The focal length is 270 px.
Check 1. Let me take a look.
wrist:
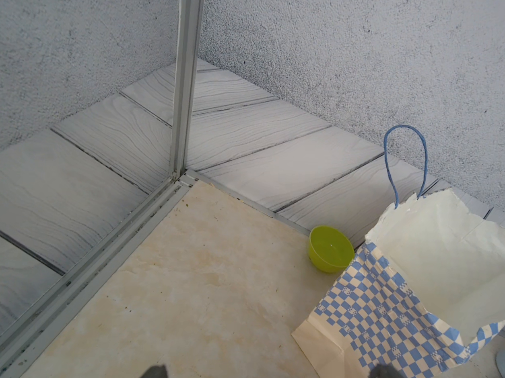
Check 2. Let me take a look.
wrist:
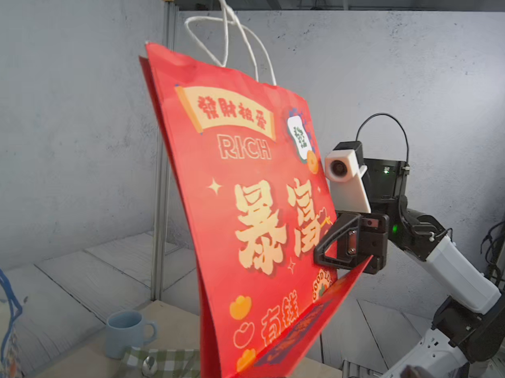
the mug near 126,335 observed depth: 0.678 meters
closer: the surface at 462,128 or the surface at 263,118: the surface at 263,118
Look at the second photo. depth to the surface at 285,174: 0.252 meters
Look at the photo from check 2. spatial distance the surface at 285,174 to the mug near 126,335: 0.668 meters
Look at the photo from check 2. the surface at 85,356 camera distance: 0.667 meters
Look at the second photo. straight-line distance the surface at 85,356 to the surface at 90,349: 0.022 meters
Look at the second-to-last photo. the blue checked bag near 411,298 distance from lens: 0.264 meters
